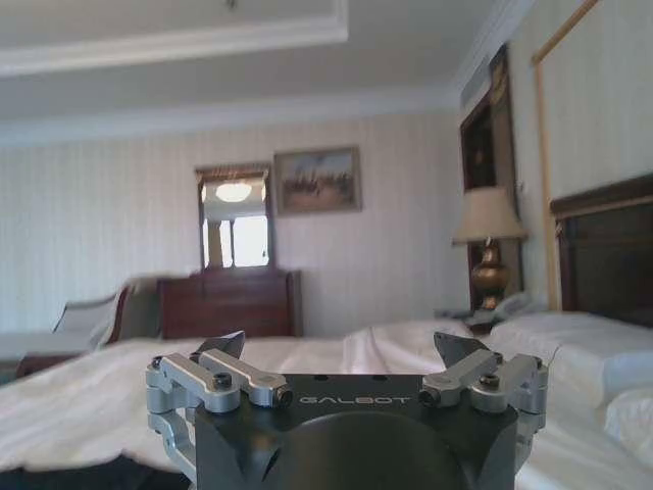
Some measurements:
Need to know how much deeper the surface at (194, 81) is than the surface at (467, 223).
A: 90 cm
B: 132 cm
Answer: A: 90 cm
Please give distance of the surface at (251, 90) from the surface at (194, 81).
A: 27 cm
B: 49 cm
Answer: B: 49 cm
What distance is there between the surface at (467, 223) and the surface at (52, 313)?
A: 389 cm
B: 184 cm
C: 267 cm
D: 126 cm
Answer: A: 389 cm
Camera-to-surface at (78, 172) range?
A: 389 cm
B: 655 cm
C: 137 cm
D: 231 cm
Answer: A: 389 cm
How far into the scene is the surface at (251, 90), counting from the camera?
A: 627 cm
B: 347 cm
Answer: B: 347 cm
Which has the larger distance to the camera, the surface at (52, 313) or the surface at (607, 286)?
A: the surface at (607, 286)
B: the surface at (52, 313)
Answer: B: the surface at (52, 313)
